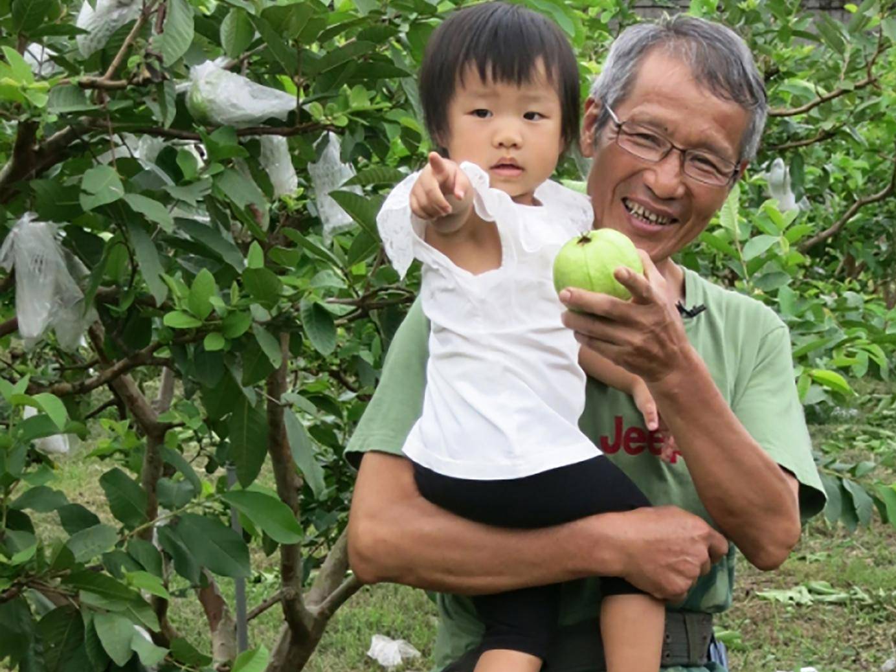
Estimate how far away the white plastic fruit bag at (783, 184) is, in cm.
489.8
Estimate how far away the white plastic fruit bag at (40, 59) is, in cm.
240.4
